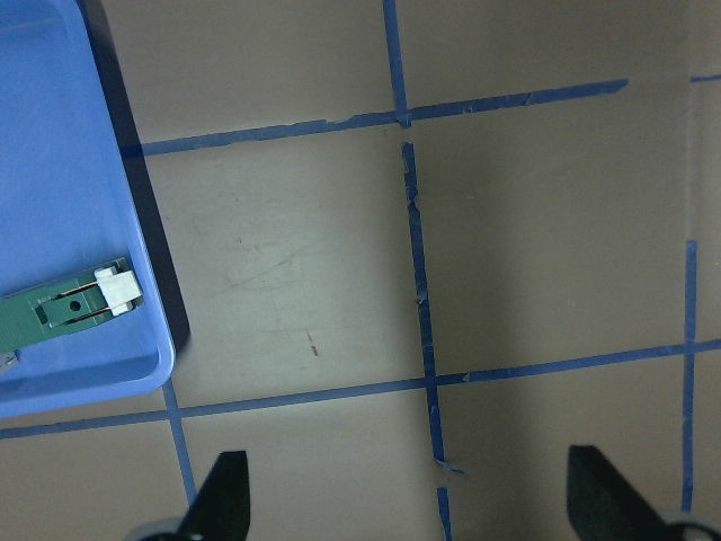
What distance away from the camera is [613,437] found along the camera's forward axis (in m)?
0.503

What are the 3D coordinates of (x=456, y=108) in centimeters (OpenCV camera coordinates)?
(7.7, -13.4, 42.9)

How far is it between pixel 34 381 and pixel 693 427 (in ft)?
2.025

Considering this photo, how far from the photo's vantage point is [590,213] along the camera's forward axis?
1.481 ft

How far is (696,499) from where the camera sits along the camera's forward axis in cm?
52.1

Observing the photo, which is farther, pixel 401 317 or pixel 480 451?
pixel 480 451

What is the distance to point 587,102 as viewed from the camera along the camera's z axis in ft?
1.409

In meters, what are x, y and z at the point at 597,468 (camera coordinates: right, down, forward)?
(0.058, 0.048, 0.129)

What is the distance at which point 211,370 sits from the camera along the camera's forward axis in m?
0.479

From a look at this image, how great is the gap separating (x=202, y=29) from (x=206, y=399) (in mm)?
318

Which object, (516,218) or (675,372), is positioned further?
(675,372)

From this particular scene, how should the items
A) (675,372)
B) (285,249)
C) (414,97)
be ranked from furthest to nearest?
(675,372), (285,249), (414,97)

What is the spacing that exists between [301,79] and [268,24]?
0.157ft

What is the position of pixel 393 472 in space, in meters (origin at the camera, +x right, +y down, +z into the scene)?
(0.029, 0.194, 0.507)

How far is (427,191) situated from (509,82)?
108mm

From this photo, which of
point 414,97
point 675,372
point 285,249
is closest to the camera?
point 414,97

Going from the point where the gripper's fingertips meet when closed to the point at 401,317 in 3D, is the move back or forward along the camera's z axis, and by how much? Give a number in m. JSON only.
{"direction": "forward", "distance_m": 0.310}

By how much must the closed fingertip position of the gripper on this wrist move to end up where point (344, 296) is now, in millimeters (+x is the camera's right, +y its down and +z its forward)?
(-30, -36, 305)

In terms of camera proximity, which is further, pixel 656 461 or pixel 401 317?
pixel 656 461

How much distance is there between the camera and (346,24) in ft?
1.353

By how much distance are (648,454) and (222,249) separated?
449 millimetres

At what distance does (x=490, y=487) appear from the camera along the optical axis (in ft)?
1.684

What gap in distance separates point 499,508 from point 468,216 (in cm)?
29.4

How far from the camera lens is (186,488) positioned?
0.507 metres

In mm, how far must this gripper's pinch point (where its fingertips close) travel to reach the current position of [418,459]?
367

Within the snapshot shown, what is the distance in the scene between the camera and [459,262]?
1.507ft

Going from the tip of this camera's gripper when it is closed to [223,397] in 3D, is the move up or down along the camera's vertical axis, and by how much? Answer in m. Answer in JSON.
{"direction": "down", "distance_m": 0.058}
